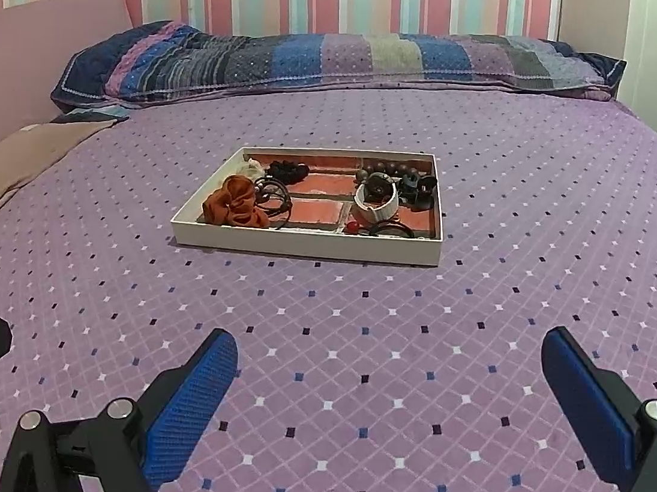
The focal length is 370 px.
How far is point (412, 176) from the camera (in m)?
0.52
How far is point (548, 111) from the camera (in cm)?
97.3
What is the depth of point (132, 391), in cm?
24.0
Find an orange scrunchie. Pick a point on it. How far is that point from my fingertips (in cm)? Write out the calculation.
Where the fingertips would meet: pixel (387, 330), depth: about 12.9 cm
Orange scrunchie: pixel (233, 202), depth: about 40.5 cm
Ahead = object depth - fingertip depth = 40.5 - 12.9 = 27.6 cm
Right of the fingertips: about -17.6 cm
Down from the fingertips: about -6.7 cm
Distance = sqrt(ahead^2 + right^2 + down^2) = sqrt(27.6^2 + (-17.6)^2 + (-6.7)^2) = 33.4 cm
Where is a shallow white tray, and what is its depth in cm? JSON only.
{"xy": [302, 250], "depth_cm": 40.6}
